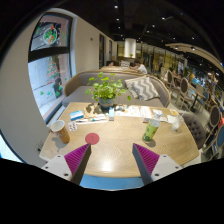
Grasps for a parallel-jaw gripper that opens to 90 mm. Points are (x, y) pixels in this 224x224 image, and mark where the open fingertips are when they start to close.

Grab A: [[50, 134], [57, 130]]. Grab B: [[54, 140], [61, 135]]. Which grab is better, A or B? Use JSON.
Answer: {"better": "A", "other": "slips"}

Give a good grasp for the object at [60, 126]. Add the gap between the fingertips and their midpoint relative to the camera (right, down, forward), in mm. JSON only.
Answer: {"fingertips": [[54, 136], [67, 127]], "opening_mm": 90, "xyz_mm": [-280, 111, 406]}

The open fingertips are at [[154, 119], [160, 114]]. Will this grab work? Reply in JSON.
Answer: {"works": true}

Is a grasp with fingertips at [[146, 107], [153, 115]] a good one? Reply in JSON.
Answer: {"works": false, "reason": "finger_hits_object"}

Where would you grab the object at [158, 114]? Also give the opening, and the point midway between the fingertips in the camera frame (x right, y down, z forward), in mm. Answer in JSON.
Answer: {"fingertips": [[150, 115], [162, 119]], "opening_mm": 62, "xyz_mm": [215, 29, 390]}

